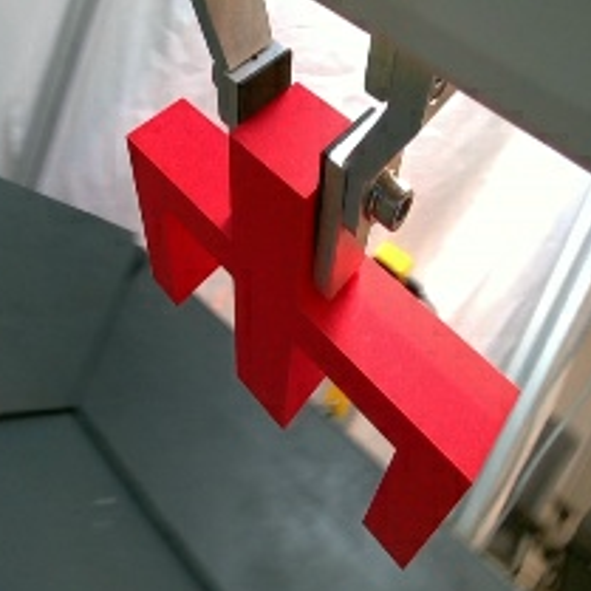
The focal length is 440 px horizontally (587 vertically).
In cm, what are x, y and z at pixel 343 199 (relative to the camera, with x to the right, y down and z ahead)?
(1.2, -1.8, 11.4)

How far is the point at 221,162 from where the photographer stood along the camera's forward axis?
17.6cm

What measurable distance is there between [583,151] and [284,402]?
131 mm

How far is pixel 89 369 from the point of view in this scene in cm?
55.9

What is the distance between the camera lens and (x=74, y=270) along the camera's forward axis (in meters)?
0.562

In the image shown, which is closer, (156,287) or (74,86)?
(156,287)

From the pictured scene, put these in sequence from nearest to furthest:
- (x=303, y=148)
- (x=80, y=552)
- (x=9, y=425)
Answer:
(x=303, y=148) → (x=80, y=552) → (x=9, y=425)

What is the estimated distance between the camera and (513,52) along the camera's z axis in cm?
6.3

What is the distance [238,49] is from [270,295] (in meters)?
0.058

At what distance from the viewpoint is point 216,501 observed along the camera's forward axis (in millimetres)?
481

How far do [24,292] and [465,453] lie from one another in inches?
20.21

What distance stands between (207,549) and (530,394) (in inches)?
14.99

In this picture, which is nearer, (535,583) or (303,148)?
(303,148)

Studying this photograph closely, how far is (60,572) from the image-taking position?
35.2 cm

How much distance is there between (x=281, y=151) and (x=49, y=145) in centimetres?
93.9

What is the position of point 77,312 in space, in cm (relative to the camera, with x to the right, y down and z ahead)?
(-28.3, 1.6, 55.6)

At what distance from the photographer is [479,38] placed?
0.213ft

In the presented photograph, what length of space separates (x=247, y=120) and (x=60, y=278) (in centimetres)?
49.4

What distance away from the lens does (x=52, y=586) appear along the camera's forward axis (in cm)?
33.9

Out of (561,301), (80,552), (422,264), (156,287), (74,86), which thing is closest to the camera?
(80,552)

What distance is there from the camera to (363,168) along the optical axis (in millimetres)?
108

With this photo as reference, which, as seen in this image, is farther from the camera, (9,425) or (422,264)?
(422,264)

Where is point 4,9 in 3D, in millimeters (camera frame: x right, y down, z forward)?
(-583, -430, 857)
